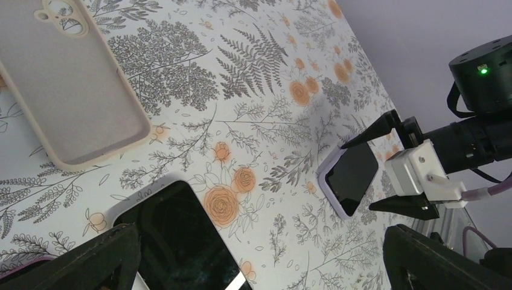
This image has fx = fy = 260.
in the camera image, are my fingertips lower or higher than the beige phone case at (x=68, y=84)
lower

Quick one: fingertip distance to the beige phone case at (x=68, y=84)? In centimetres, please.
approximately 20.8 centimeters

